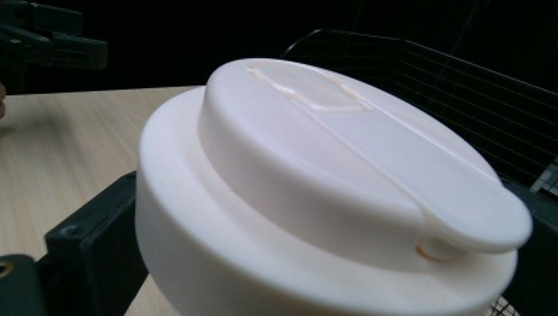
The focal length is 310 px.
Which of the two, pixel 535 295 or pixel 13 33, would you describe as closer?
pixel 535 295

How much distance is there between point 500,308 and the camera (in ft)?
0.875

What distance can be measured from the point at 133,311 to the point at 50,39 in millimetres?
216

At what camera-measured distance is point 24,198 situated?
0.805ft

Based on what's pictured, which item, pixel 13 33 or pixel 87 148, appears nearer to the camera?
pixel 13 33

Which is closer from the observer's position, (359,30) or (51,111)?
(51,111)

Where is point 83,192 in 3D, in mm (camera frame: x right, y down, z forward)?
(-169, 30, 265)

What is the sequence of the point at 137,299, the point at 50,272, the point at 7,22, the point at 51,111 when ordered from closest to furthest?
the point at 50,272 → the point at 137,299 → the point at 7,22 → the point at 51,111

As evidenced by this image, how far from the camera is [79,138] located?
1.073 feet

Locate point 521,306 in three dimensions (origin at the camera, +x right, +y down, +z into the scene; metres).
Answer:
(0.055, 0.034, 0.070)

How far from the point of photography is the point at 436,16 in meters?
1.359

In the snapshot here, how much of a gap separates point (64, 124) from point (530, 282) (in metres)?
0.407

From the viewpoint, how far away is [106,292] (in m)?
0.064

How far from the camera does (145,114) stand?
0.403m

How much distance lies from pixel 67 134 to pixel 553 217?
1.276 feet

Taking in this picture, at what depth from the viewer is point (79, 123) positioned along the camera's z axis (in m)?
0.350

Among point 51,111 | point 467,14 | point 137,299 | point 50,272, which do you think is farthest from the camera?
point 467,14

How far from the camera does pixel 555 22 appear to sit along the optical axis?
1.199 metres

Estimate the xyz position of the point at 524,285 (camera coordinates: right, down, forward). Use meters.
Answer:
(0.055, 0.029, 0.070)

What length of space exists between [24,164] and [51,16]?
15.0 centimetres

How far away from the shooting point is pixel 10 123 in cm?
32.0

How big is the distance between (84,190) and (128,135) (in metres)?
0.099

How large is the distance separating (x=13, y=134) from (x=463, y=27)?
1.658 m
